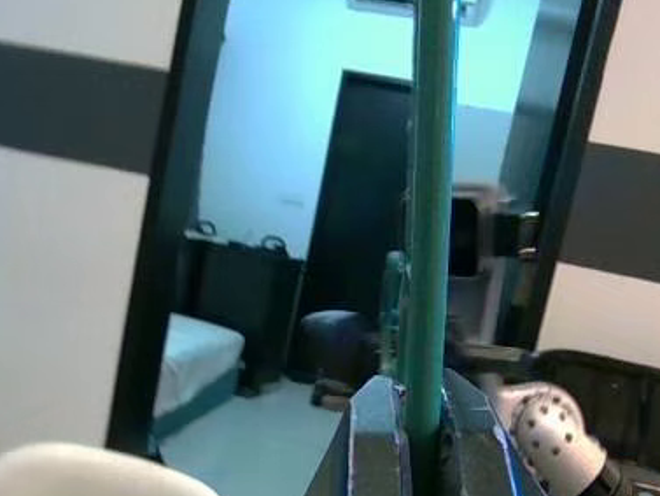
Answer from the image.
In terms of distance to the camera, between the point at (604, 106) and the point at (554, 389) the larger belongs to the point at (604, 106).
In terms of distance to the camera, between the point at (456, 418) and the point at (464, 295) the larger belongs to the point at (464, 295).
In terms of distance to the camera, between the point at (393, 460) and the point at (484, 260) the larger belongs to the point at (484, 260).
The distance separating the point at (456, 418) and the point at (393, 460) is roughly 0.4 in.
A straight line from the point at (554, 389) to the point at (604, 106) would be 40.8 in long.
distance from the point at (484, 260) to the point at (464, 295) is roughly 0.7 in
Looking through the camera, the point at (387, 479) is about 3.0 in away.
